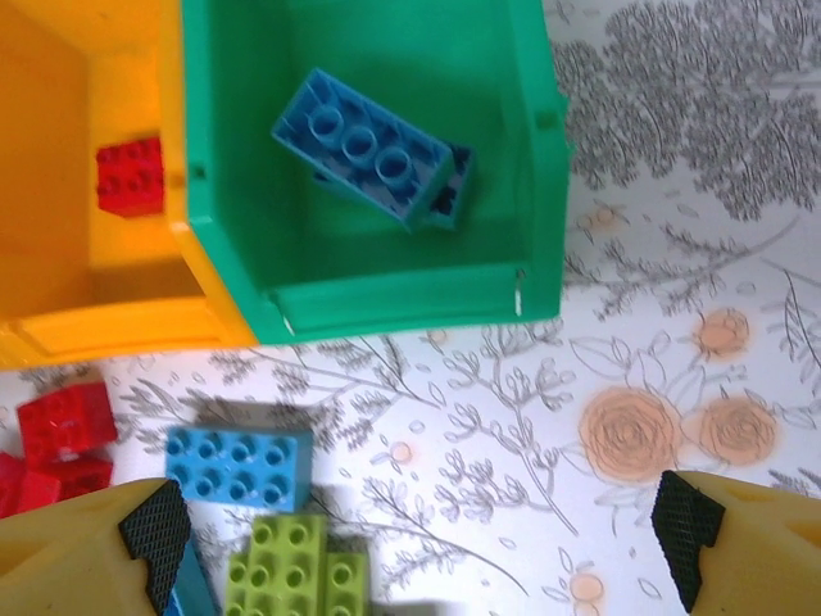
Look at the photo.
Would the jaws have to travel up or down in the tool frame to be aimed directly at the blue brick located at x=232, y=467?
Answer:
down
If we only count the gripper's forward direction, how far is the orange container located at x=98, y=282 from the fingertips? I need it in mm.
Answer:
170
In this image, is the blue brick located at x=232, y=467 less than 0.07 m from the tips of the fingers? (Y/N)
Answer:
N.
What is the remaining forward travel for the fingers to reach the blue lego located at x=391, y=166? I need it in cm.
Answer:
12.4
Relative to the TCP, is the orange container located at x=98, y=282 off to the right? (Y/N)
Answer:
N.
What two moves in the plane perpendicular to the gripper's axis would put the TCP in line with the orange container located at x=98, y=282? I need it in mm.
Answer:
164 to the left and 26 down
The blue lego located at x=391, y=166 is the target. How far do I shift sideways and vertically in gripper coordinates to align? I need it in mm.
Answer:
9 to the left and 40 up
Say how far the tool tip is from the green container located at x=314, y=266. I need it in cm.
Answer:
15.8
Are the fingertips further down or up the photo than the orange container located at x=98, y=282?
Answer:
Down.
